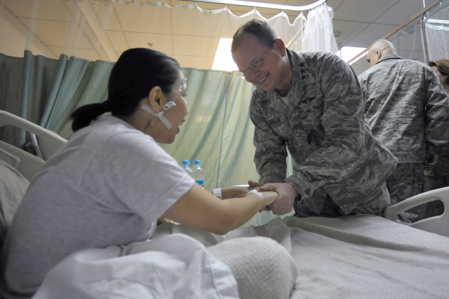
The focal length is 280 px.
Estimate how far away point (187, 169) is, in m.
2.250
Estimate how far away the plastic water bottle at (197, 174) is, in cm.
244.9
